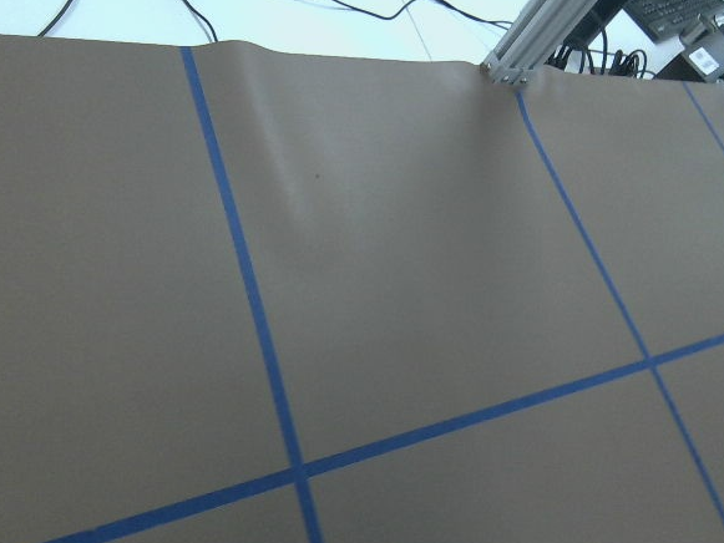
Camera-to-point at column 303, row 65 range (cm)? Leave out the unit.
59.7
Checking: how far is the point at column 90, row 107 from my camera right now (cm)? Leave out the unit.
47.5
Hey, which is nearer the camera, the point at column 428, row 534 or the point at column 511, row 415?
point at column 428, row 534
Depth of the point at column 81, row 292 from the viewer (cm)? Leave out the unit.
40.6
